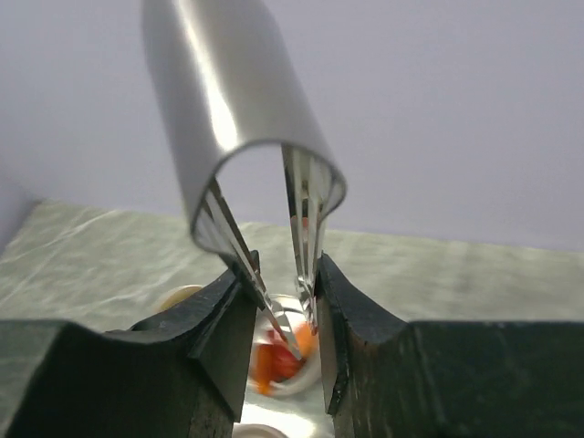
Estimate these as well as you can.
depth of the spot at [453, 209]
about 46.7 cm
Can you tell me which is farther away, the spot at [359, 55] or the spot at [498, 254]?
the spot at [498, 254]
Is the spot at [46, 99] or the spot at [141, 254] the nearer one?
the spot at [46, 99]
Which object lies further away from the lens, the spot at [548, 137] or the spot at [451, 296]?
the spot at [451, 296]
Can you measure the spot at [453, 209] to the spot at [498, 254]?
about 9.7 cm
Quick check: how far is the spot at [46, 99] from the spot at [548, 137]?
about 60.8 cm
